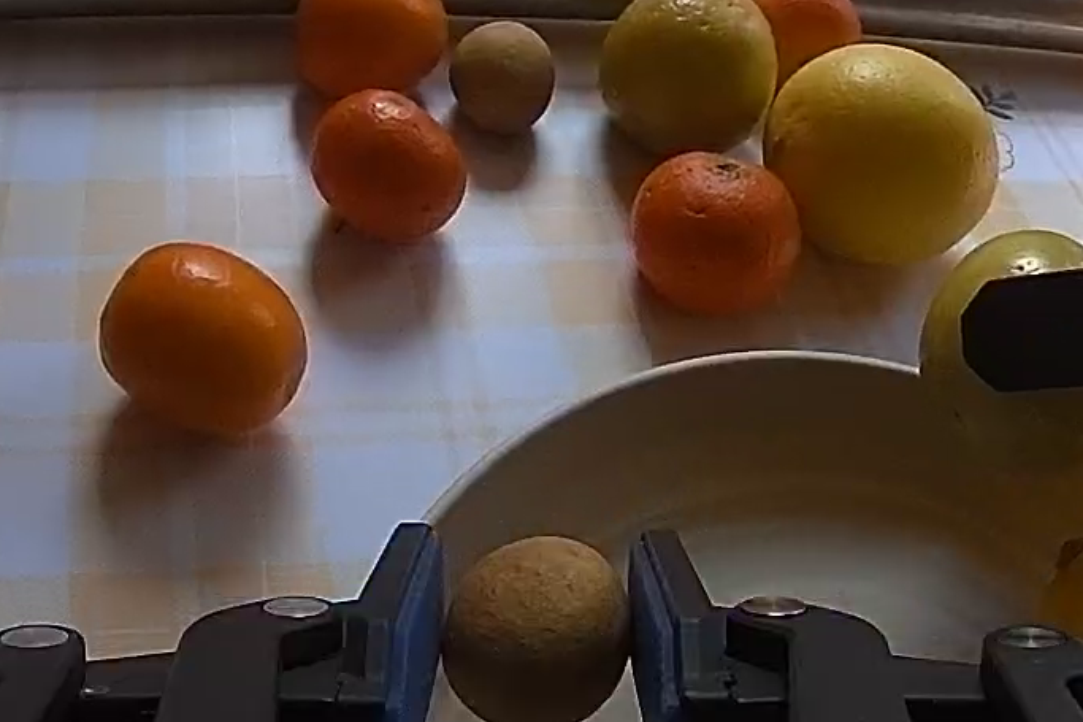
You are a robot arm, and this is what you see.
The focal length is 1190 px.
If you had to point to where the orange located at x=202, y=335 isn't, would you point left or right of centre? right
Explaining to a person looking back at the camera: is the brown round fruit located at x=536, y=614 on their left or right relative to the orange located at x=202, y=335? left
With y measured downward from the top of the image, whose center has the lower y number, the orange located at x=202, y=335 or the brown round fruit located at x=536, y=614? the orange
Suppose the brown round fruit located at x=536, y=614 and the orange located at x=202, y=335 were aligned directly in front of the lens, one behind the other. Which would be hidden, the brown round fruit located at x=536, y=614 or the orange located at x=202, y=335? the orange
